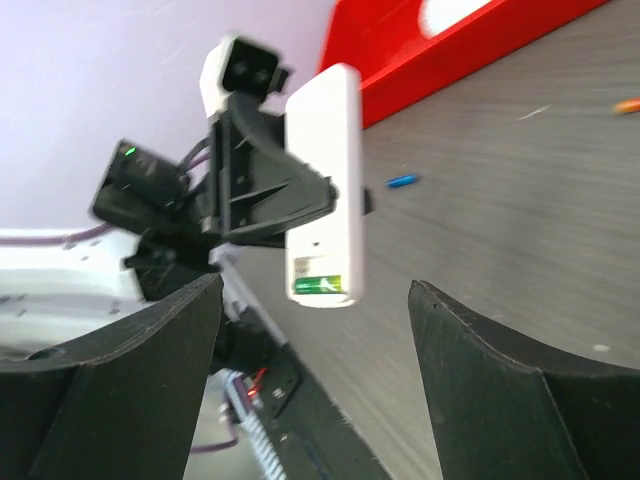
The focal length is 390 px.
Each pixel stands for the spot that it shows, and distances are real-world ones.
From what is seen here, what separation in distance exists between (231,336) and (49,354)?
1.482ft

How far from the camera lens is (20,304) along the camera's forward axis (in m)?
0.39

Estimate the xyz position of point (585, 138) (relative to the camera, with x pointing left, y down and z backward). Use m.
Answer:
(-0.231, -0.088, -0.339)

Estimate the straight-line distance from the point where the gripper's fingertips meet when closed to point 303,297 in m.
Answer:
0.07

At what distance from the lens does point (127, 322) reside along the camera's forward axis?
0.10 m

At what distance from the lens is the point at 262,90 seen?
1.001 feet

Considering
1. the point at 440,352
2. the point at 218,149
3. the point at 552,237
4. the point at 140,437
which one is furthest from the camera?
the point at 552,237

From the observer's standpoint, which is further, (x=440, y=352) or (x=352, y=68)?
(x=352, y=68)

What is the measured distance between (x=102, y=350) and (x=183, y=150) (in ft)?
2.24

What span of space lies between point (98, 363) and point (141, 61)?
0.69 meters

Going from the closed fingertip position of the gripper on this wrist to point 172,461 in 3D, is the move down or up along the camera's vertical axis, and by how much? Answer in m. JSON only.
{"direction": "down", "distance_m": 0.041}

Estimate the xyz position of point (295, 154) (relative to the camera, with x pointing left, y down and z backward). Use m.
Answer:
(0.015, -0.050, -0.230)

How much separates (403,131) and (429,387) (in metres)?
0.46

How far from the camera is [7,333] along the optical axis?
38.4 cm

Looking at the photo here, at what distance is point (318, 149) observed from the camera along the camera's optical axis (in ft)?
0.71

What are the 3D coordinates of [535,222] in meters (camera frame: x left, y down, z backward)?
(-0.188, -0.015, -0.342)

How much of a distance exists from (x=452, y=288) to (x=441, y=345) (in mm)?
283

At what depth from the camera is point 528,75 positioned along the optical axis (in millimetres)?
412

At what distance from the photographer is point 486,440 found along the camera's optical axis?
0.08m

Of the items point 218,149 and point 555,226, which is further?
point 555,226

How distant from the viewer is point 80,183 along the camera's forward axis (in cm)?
64.0

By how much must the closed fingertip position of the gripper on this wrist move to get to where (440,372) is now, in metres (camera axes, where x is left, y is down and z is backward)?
(-0.036, 0.020, 0.039)

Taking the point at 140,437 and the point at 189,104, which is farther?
the point at 189,104

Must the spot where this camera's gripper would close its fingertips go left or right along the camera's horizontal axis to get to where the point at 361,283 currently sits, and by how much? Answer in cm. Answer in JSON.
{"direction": "right", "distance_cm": 2.3}

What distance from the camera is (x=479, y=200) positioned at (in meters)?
0.40

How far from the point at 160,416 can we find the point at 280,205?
14.3 centimetres

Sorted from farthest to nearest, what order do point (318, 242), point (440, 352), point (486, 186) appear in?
1. point (486, 186)
2. point (318, 242)
3. point (440, 352)
